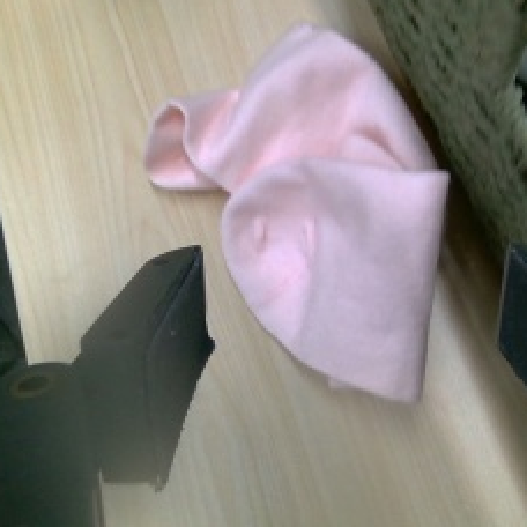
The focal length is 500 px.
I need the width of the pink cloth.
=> I'd put it at 9.5 cm.
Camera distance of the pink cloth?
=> I'd say 21.0 cm.
